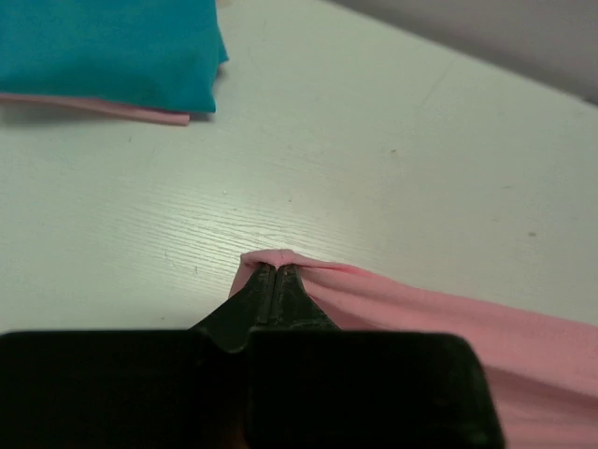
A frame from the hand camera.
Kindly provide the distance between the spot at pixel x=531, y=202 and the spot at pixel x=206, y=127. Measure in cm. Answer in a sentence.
From the spot at pixel x=531, y=202 to the spot at pixel x=206, y=127 it is 40.9 cm.
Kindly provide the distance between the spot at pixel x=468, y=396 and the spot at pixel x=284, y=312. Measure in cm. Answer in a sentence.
From the spot at pixel x=468, y=396 to the spot at pixel x=284, y=312 it is 6.3 cm.
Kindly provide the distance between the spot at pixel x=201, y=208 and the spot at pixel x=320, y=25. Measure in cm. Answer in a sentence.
From the spot at pixel x=201, y=208 to the spot at pixel x=320, y=25 it is 26.5 cm.
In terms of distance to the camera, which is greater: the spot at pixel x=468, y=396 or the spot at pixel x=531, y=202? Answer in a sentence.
Of the pair the spot at pixel x=468, y=396 and the spot at pixel x=531, y=202, the one farther out is the spot at pixel x=531, y=202.
